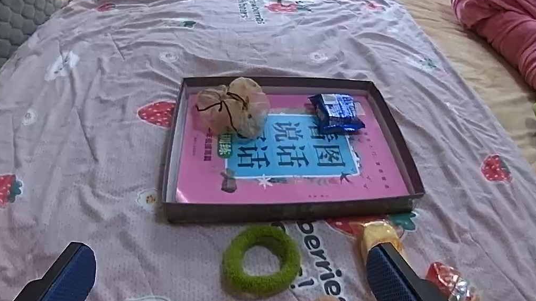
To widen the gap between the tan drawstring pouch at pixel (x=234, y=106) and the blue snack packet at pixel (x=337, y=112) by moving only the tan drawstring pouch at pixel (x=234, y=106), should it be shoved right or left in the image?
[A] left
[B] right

[A] left

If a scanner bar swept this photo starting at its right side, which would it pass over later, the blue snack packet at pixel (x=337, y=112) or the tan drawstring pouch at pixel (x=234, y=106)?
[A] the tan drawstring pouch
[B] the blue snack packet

[A] the tan drawstring pouch

